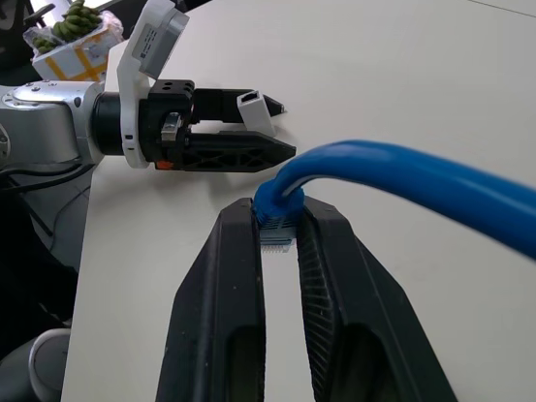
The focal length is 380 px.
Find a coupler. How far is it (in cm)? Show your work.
Pixel: (259, 108)
Edge pixels: (242, 120), (268, 111)
Size in pixels = sqrt((268 - 242)**2 + (120 - 111)**2) = 28 px
Real size ~ 2.0 cm
Depth = focal length * real size / size in pixels = 380 * 2.0 / 28 = 27.1 cm
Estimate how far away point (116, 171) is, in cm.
34.1
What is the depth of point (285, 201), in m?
0.079
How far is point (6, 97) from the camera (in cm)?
26.7
